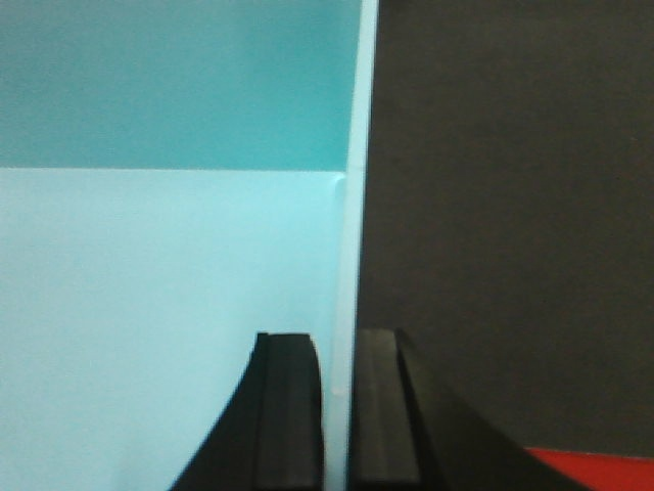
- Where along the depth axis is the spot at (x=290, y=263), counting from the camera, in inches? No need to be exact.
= 9
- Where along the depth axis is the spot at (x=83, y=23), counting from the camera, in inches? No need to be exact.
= 8
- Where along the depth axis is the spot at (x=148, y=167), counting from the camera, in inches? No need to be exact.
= 9
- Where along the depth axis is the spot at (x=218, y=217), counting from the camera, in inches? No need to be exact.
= 9
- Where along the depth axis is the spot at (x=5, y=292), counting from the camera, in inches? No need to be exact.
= 8
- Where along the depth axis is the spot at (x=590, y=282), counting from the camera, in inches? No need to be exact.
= 19
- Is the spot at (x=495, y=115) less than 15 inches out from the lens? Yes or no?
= No
